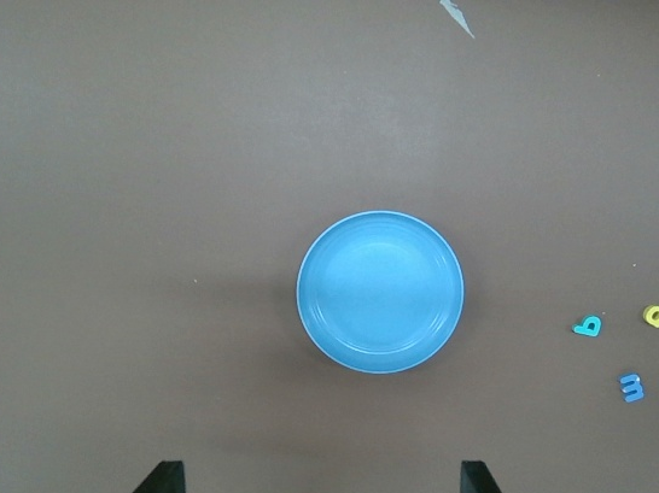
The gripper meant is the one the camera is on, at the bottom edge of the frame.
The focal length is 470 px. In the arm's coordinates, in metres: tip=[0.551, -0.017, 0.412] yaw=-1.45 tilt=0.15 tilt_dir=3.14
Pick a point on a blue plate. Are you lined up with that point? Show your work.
Blue plate: pixel (380, 276)
Going straight down, the gripper lands at: (351, 265)
Error right in the picture ≈ 0.035 m
Error up in the picture ≈ -0.015 m
Picture right, in the arm's axes = (cos(yaw), sin(yaw)) = (cos(-1.45), sin(-1.45)) = (0.121, -0.993)
Picture up, in the arm's axes = (-sin(yaw), cos(yaw)) = (0.993, 0.121)
Move = error right × picture right + error up × picture up = 0.035 × (0.121, -0.993) + (-0.015) × (0.993, 0.121) = (-0.011, -0.037) m
Goal = tip + move = (0.551, -0.017) + (-0.011, -0.037) = (0.540, -0.054) m
Distance to move = √((-0.011)² + (-0.037)²) = 0.039 m
Lined up (within 0.02 m)? 0.039 ≥ 0.02, so no
